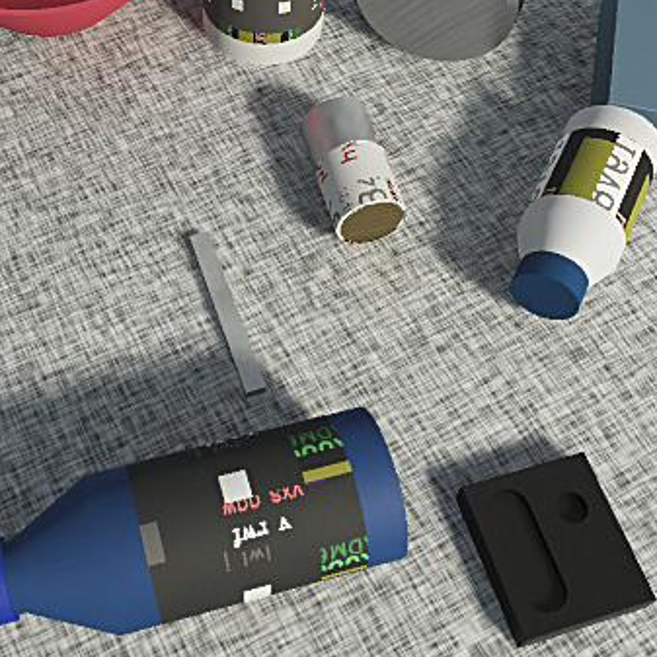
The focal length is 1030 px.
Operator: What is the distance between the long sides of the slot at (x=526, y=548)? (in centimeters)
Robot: 1.7
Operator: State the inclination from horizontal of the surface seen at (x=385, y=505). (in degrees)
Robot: 35
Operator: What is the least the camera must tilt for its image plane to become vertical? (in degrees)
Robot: 61
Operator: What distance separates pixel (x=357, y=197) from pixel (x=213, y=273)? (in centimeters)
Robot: 7.2
